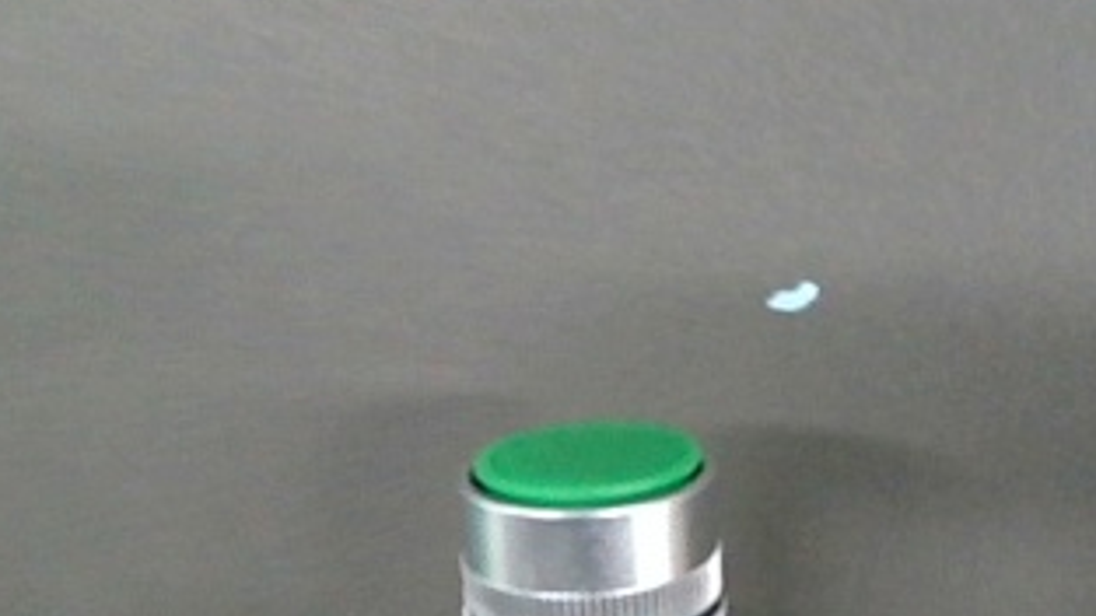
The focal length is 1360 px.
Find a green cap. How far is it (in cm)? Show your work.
Position in the image: (607, 463)
Endpoints: (474, 465), (702, 465)
Apparent size = 702 - 474 = 228 px
Physical size ≈ 2.5 cm
Distance = focal length * physical size / apparent size = 1360 * 2.5 / 228 = 14.9 cm
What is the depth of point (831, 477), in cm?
19.9
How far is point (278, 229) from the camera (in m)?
0.19
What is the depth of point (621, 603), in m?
0.14
